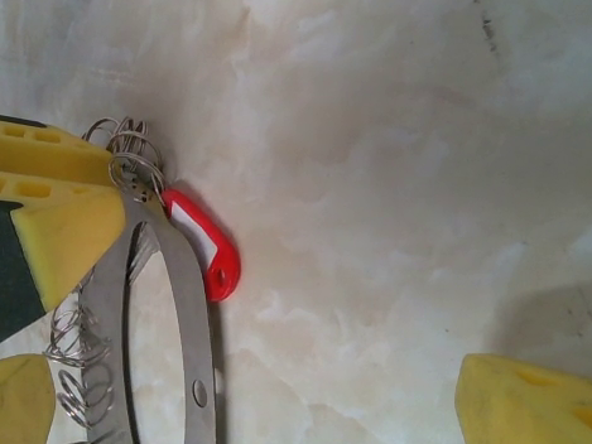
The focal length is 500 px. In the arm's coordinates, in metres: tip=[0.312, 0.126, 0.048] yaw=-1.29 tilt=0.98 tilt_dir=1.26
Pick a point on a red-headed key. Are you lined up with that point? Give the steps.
Red-headed key: pixel (220, 261)
Where the gripper would land, going straight down: (381, 343)
Offset right in the picture: about -0.058 m
Offset up in the picture: about 0.016 m
Picture right, in the arm's axes = (cos(yaw), sin(yaw)) = (cos(-1.29), sin(-1.29)) = (0.277, -0.961)
Picture up, in the arm's axes = (-sin(yaw), cos(yaw)) = (0.961, 0.277)
Move = offset right * picture right + offset up * picture up = -0.058 * (0.277, -0.961) + 0.016 * (0.961, 0.277) = (-0.001, 0.060) m
New position = tip + move = (0.312, 0.126) + (-0.001, 0.060) = (0.311, 0.186) m
Distance to move = sqrt((-0.001)^2 + 0.060^2) = 0.060 m
Lined up (within 0.02 m)? 0.060 >= 0.02, so no
